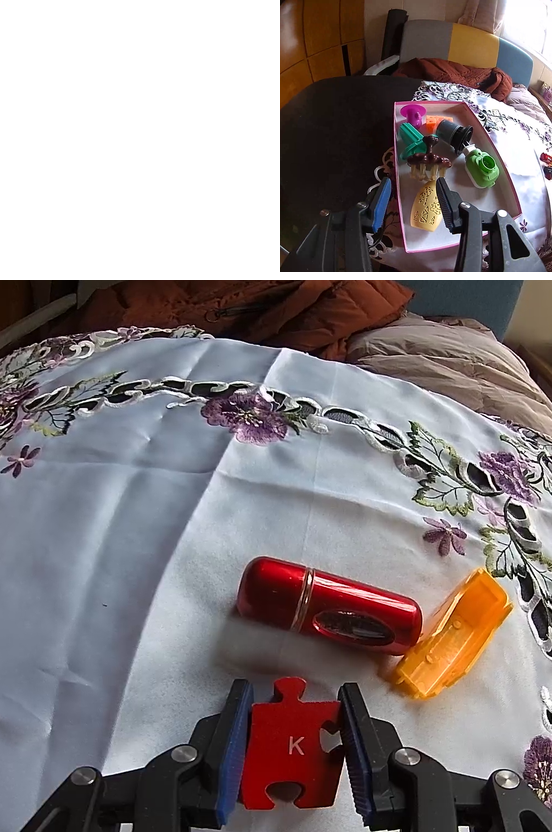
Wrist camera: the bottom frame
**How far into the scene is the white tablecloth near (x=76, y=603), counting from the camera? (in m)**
0.124 m or so.

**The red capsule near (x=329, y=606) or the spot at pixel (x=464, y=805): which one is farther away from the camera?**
The red capsule near (x=329, y=606) is deeper.

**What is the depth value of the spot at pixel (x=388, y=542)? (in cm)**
It's about 16.4 cm away.

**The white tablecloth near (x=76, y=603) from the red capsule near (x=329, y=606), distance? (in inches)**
I get 4.1 in.

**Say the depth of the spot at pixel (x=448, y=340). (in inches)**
About 15.2 in.

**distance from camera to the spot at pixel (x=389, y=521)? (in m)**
I'd estimate 0.171 m.

